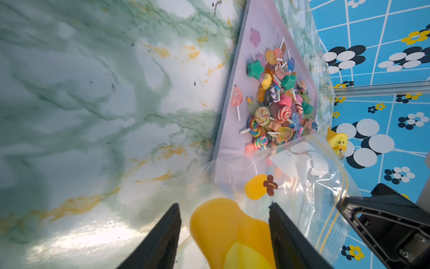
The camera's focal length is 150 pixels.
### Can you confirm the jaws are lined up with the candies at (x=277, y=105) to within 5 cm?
no

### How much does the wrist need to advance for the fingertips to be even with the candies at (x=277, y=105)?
16.2 cm

